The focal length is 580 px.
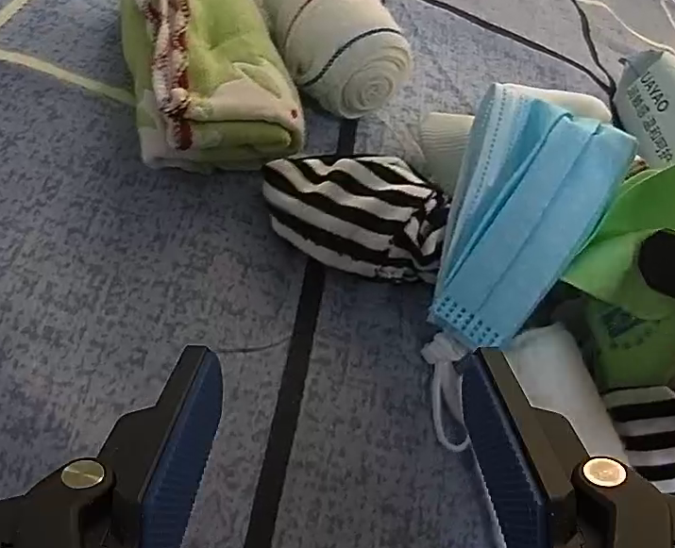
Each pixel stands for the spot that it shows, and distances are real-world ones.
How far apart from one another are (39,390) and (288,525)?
0.07 metres

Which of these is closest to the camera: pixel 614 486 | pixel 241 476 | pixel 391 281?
pixel 614 486

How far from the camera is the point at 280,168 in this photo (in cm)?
18.6

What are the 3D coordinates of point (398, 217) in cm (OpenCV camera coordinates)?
(1.9, -1.7, 17.9)

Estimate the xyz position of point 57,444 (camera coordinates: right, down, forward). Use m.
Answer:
(-0.072, 0.046, 0.134)

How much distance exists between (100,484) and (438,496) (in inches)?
4.41

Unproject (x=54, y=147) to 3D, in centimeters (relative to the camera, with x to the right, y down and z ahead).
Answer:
(-9.9, -4.2, 18.1)

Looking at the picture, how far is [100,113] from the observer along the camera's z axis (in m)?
0.20

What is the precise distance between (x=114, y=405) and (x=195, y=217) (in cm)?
6.8

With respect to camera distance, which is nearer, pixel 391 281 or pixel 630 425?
pixel 630 425

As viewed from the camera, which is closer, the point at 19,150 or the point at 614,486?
the point at 614,486

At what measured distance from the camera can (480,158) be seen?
17.6 cm

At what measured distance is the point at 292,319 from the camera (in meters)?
0.18

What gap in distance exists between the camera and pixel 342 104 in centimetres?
22.0

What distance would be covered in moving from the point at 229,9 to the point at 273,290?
0.365ft

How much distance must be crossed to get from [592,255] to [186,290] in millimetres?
123

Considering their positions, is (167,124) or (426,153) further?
(426,153)

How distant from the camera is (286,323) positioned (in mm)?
178

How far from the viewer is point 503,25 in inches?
12.95

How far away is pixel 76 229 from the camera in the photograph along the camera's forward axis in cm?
17.0

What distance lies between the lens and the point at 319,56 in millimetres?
207

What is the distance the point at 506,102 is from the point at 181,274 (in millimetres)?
117

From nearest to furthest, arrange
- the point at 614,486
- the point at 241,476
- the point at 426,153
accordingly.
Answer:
1. the point at 614,486
2. the point at 241,476
3. the point at 426,153
